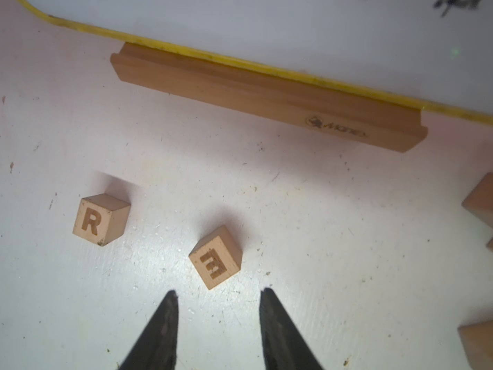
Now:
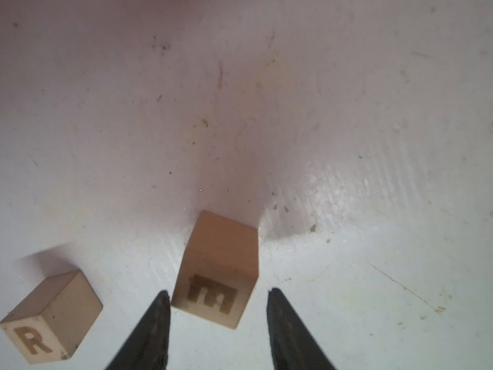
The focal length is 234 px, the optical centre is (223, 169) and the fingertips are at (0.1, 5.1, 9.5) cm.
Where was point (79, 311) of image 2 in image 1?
[118, 226]
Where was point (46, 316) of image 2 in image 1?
[112, 215]
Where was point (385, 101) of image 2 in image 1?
[330, 239]
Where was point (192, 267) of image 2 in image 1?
[214, 245]
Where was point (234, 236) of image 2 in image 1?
[233, 248]
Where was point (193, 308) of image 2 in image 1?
[198, 264]
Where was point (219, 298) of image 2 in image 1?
[214, 268]
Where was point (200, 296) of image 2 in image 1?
[207, 261]
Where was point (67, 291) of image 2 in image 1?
[123, 211]
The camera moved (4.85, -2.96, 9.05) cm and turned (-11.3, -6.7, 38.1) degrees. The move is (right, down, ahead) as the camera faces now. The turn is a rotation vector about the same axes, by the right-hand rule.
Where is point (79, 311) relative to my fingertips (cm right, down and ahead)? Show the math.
In image 1: (118, 226)
Lens distortion: small
Corrected for the turn = (118, 226) rotated by (11.3, 6.7, -38.1) degrees = (190, 220)
Parallax in x = 190 − 79 = 111 px
Pixels from centre = 190 − 223 = -33 px
Depth = (focal length × move right − pixels from centre × move ahead) ÷ parallax = (234 × 4.85 − (-33) × 9.05) ÷ 111 = (1134.9 − (-298.65)) ÷ 111 = 1433.55 ÷ 111 = 12.9 cm
Right of the camera ≈ -7.9 cm
Down from the camera ≈ 7.3 cm
Offset = (right, down, depth) − fingertips = (-7.9, 7.3, 12.9) − (0.1, 5.1, 9.5) = (-8.0, 2.2, 3.4) cm
Between the fingers? no
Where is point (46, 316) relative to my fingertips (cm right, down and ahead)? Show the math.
In image 1: (112, 215)
Lens distortion: small
Corrected for the turn = (112, 215) rotated by (11.3, 6.7, -38.1) degrees = (179, 216)
Parallax in x = 179 − 46 = 133 px
Pixels from centre = 179 − 223 = -44 px
Depth = (focal length × move right − pixels from centre × move ahead) ÷ parallax = (234 × 4.85 − (-44) × 9.05) ÷ 133 = (1134.9 − (-398.2)) ÷ 133 = 1533.1 ÷ 133 = 11.5 cm
Right of the camera ≈ -8.7 cm
Down from the camera ≈ 6.8 cm
Offset = (right, down, depth) − fingertips = (-8.7, 6.8, 11.5) − (0.1, 5.1, 9.5) = (-8.8, 1.7, 2.0) cm
Between the fingers? no
